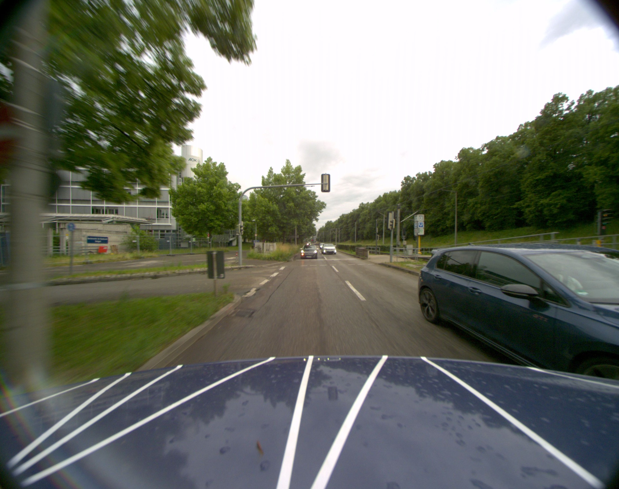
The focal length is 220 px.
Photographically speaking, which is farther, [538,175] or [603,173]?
[538,175]

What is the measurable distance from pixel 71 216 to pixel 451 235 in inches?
2525

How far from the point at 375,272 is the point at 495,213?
116 ft

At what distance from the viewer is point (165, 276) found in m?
11.2

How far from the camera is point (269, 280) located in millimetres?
10407

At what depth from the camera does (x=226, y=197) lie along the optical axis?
31088mm

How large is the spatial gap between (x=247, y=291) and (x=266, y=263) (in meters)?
10.1

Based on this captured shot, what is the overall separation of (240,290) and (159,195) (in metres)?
4.08

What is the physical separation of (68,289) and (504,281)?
574 inches

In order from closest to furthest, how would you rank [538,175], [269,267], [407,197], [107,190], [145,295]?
1. [107,190]
2. [145,295]
3. [269,267]
4. [538,175]
5. [407,197]

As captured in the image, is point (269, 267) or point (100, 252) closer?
point (269, 267)

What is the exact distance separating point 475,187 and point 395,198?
101ft

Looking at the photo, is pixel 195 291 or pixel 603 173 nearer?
pixel 195 291

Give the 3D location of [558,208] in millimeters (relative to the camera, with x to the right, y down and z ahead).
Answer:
(30550, -4442, 26550)

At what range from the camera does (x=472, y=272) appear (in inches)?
171

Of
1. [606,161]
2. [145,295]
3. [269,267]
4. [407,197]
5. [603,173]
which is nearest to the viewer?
[145,295]

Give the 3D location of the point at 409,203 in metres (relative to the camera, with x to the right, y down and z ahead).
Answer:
(28.61, -11.68, 62.39)

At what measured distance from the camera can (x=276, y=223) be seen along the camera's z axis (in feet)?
87.8

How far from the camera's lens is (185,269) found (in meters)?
12.3

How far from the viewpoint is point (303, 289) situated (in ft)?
26.6

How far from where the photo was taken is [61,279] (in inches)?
395

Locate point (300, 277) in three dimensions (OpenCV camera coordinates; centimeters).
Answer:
(-43, 164, 1103)

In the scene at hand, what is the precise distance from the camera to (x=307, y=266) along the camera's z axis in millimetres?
15583
